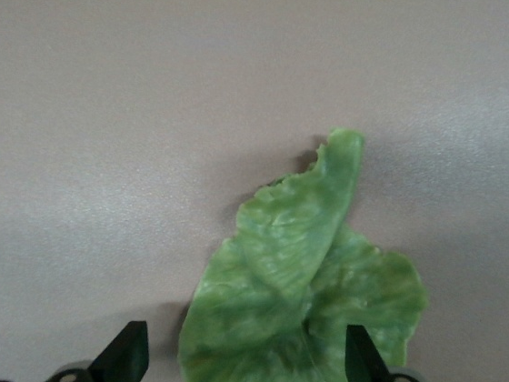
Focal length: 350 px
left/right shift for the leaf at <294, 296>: right 0.022m
